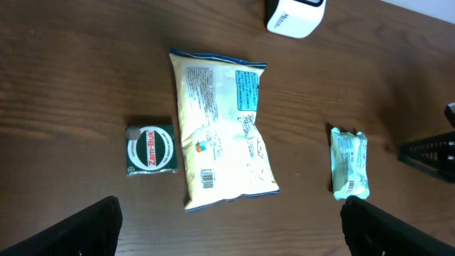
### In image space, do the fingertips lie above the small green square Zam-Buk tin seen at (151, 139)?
Nope.

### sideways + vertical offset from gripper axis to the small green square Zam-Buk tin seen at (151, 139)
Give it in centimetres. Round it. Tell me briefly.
The gripper should go 10 cm left and 7 cm down.

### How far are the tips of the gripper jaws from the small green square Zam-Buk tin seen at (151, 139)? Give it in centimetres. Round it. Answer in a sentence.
Measured at the fingertips, my distance to the small green square Zam-Buk tin is 22 cm.

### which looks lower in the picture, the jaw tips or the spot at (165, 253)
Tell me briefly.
In the picture, the spot at (165, 253) appears lower than the jaw tips.

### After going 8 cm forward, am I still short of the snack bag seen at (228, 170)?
Yep.

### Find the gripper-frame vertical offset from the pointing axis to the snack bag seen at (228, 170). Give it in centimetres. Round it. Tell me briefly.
The gripper should go 11 cm down.

